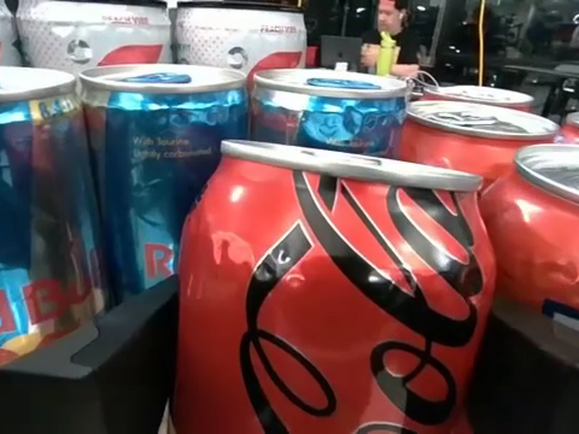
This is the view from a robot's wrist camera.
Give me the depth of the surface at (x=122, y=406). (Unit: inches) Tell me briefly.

Approximately 2.7 inches.

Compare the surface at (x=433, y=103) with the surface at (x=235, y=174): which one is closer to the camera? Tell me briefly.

It looks like the surface at (x=235, y=174) is nearer.

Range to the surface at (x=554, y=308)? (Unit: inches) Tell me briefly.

Approximately 3.4 inches.

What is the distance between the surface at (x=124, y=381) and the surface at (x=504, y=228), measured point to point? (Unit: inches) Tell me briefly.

I'd say 3.6 inches.

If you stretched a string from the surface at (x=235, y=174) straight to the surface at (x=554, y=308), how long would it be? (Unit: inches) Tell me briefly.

I get 2.9 inches.

